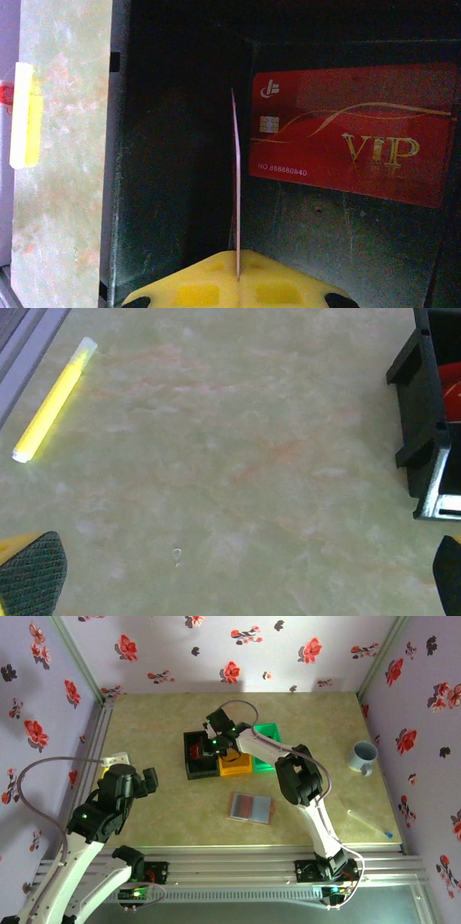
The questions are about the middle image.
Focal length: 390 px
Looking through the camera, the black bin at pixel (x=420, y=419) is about 32.1 cm away.
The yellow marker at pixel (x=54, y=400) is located 31.2 cm from the end effector's fingertips.
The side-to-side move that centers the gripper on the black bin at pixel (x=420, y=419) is 14.0 cm to the right.
